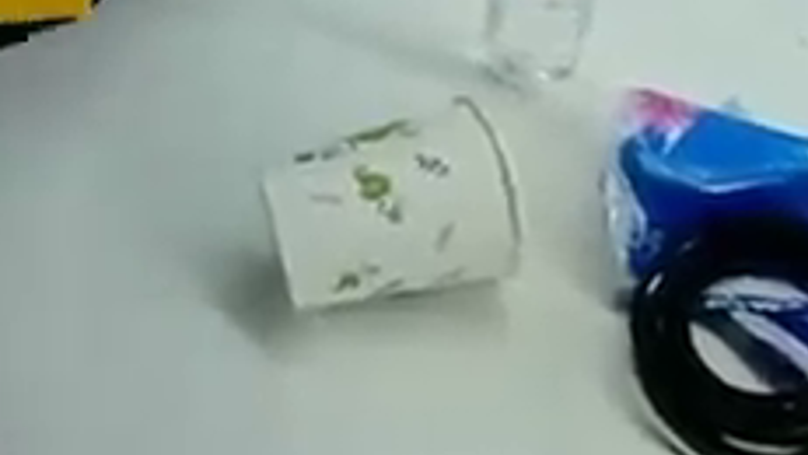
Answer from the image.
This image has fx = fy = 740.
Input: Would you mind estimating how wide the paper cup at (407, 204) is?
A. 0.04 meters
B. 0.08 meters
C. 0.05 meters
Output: B. 0.08 meters
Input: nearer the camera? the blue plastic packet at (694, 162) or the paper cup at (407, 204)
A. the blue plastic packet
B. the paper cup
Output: B. the paper cup
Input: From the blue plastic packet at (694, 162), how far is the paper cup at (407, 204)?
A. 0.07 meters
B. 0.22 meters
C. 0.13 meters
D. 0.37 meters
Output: C. 0.13 meters
